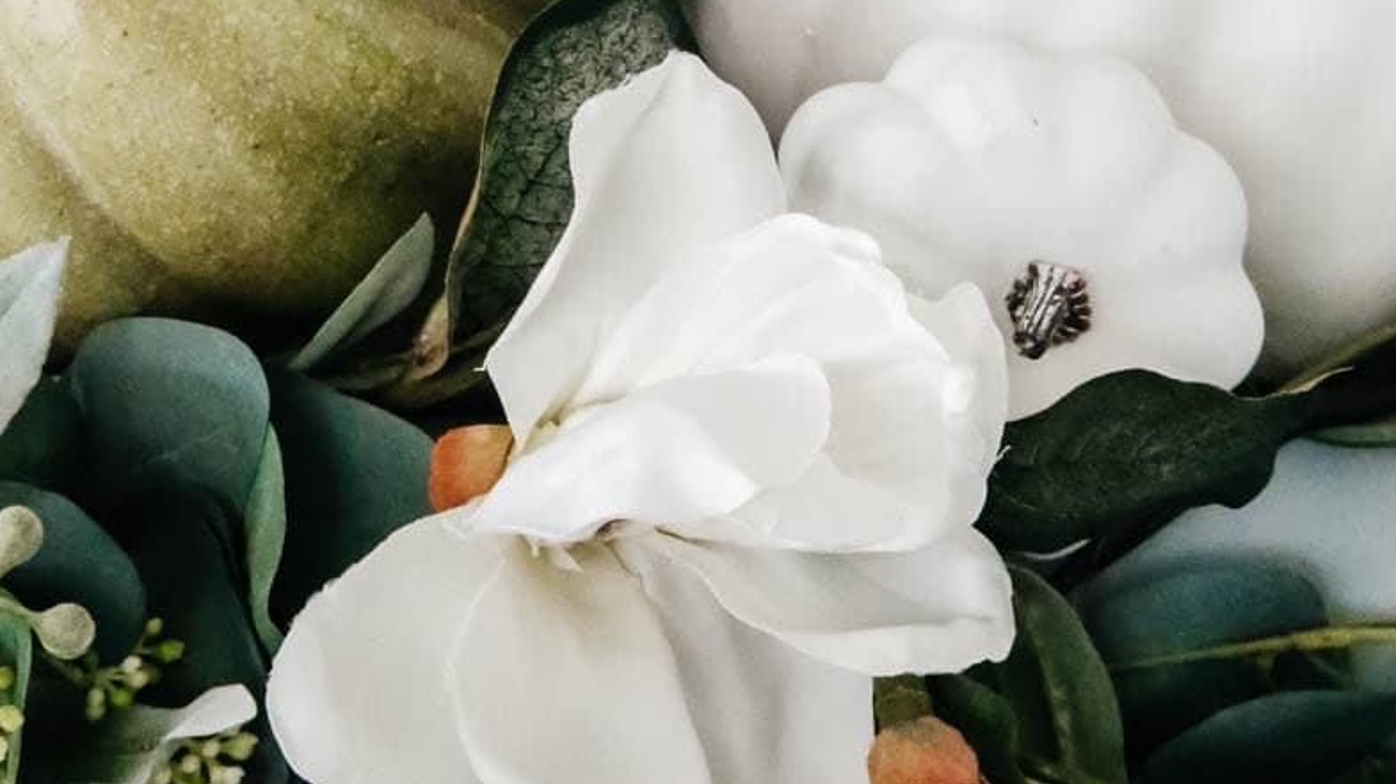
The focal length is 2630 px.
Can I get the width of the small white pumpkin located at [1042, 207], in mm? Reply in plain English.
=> The physical width of the small white pumpkin located at [1042, 207] comes out to 87 mm.
